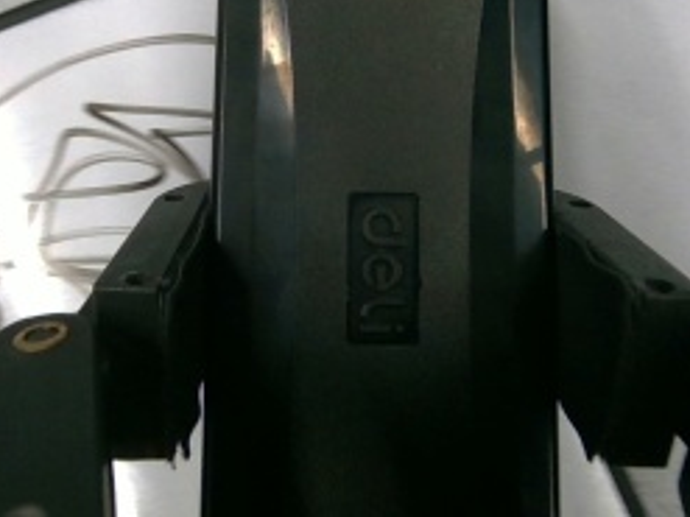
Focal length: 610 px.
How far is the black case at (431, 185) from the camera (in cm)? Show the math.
True size ≈ 4.3 cm
Edge pixels: (216, 185), (548, 185)
Size in the image = 548 - 216 = 332 px
Depth = focal length * true size / size in the image = 610 * 4.3 / 332 = 7.9 cm
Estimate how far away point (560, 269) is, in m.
0.08
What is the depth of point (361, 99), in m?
0.08
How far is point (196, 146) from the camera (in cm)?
11.5
